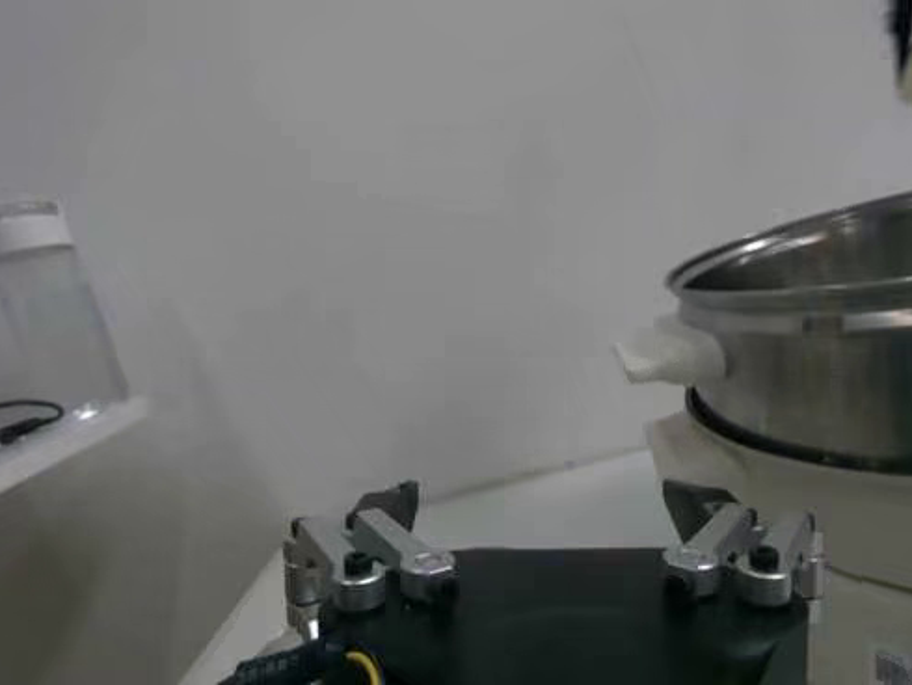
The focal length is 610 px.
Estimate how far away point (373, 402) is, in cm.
67.5
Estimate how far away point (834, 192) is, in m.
0.631
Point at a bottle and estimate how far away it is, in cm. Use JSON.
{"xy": [23, 242], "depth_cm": 54.1}
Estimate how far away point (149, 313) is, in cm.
66.0
